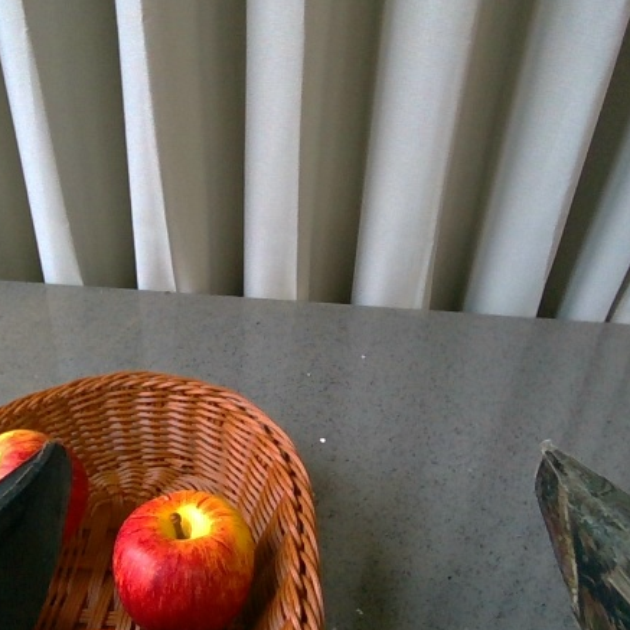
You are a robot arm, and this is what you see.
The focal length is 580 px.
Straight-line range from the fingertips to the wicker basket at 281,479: 24.8 centimeters.
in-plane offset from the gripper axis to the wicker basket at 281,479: Right by 1.3 centimeters, then down by 17.3 centimeters.
